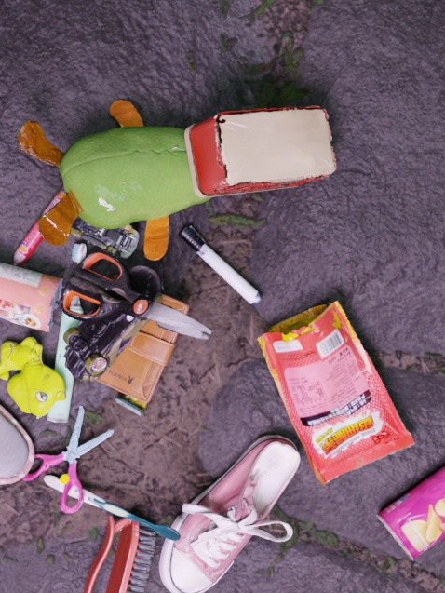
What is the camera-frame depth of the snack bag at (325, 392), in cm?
104.3
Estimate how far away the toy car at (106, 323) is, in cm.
100.4
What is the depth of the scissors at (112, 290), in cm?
95.9
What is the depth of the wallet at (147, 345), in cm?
103.8
